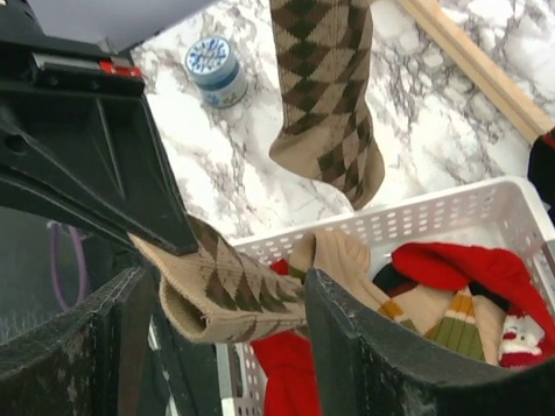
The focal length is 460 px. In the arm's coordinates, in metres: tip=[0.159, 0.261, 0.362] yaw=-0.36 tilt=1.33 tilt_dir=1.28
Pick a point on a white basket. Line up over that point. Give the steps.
White basket: at (494, 213)
Going straight down, the gripper lands at: (268, 317)
Gap right in the image ≈ 0.167 m
Gap up in the image ≈ 0.148 m
Image right, in the arm's axes = (cos(yaw), sin(yaw)) = (cos(-0.36), sin(-0.36)) = (0.936, -0.352)
Image up, in the arm's axes = (-sin(yaw), cos(yaw)) = (0.352, 0.936)
Move = gap right × image right + gap up × image up = 0.167 × (0.936, -0.352) + 0.148 × (0.352, 0.936) = (0.208, 0.080) m
New position = tip + move = (0.159, 0.261) + (0.208, 0.080) = (0.367, 0.341) m
Length of the move = √(0.208² + 0.080²) = 0.223 m
Already lined up (within 0.02 m)? 0.223 ≥ 0.02, so no
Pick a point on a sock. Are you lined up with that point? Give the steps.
Sock: at (322, 21)
Going straight down, the gripper lands at: (268, 317)
Gap right in the image ≈ 0.038 m
Gap up in the image ≈ 0.152 m
Image right, in the arm's axes = (cos(yaw), sin(yaw)) = (cos(-0.36), sin(-0.36)) = (0.936, -0.352)
Image up, in the arm's axes = (-sin(yaw), cos(yaw)) = (0.352, 0.936)
Move = gap right × image right + gap up × image up = 0.038 × (0.936, -0.352) + 0.152 × (0.352, 0.936) = (0.089, 0.129) m
New position = tip + move = (0.159, 0.261) + (0.089, 0.129) = (0.248, 0.390) m
Length of the move = √(0.089² + 0.129²) = 0.157 m
Lined up (within 0.02 m)? 0.157 ≥ 0.02, so no
